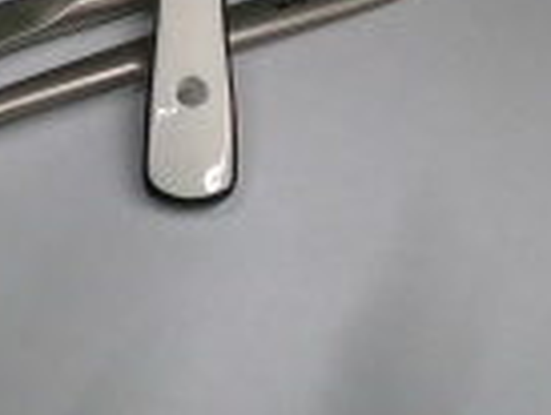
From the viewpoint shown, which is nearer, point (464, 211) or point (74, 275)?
point (74, 275)

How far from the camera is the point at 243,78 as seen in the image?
185 mm

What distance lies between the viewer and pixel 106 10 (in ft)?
0.603

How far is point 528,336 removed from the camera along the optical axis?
0.536 feet

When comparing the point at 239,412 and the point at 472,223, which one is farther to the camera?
the point at 472,223

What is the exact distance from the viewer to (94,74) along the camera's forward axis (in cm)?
17.2

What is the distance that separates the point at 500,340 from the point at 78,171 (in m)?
0.082

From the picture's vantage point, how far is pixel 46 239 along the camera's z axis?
15.5 cm

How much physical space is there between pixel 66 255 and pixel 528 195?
0.092 m

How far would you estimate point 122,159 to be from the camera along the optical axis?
0.168 metres

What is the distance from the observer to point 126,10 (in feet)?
0.611

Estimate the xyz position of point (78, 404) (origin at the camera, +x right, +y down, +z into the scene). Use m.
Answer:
(-0.032, 0.032, 0.140)

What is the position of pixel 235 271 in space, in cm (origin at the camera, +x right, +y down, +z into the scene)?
(-0.8, 1.1, 15.9)

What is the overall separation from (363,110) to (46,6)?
71 millimetres

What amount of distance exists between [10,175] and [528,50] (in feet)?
0.394

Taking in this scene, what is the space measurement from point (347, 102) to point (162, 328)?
0.215ft

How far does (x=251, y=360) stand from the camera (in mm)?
150

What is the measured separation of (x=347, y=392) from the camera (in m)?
0.151

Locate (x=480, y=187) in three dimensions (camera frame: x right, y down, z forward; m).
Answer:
(0.040, -0.004, 0.180)

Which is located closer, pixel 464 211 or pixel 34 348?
pixel 34 348
